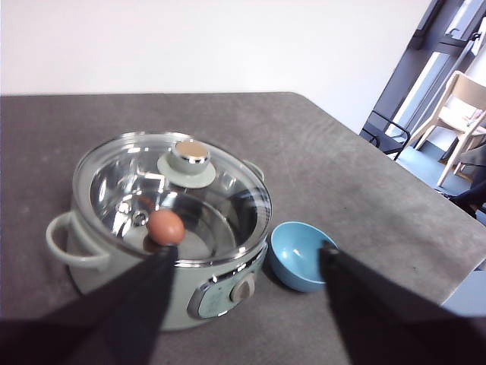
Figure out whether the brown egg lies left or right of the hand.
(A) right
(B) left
B
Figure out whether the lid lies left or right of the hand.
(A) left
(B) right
A
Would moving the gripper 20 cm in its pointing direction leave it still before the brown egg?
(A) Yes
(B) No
A
